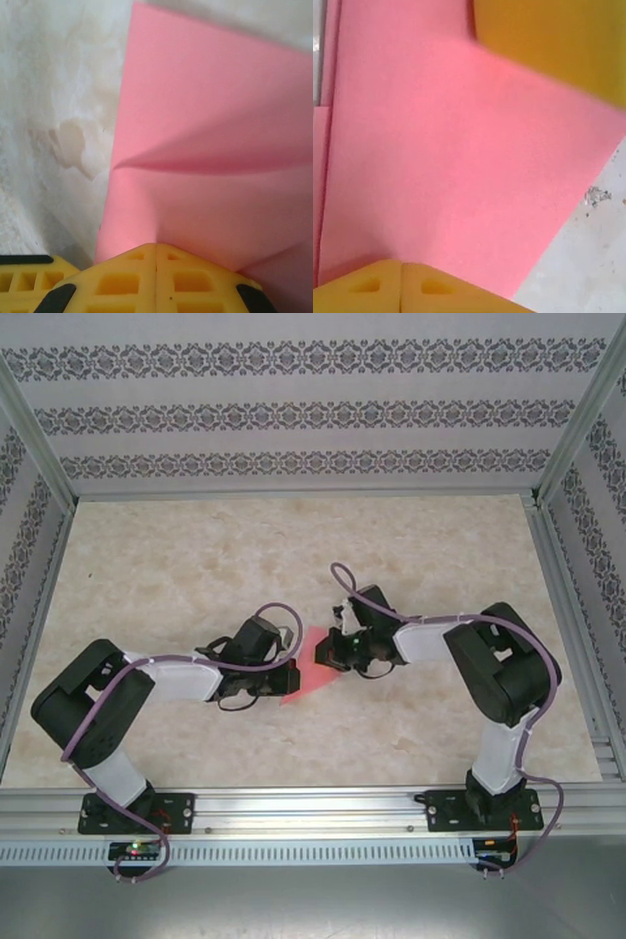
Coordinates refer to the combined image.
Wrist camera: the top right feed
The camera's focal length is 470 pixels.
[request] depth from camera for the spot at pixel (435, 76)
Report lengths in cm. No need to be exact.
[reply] approx. 9 cm
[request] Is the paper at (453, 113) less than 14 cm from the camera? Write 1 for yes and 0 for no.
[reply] 1
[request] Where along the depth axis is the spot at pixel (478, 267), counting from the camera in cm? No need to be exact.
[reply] approx. 11 cm
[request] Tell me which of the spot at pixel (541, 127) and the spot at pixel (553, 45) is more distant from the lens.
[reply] the spot at pixel (541, 127)
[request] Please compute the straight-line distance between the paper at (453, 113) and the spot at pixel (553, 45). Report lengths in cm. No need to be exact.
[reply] approx. 3 cm
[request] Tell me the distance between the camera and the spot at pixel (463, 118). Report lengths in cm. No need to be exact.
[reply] approx. 10 cm
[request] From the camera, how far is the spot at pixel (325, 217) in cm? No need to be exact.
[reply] approx. 8 cm
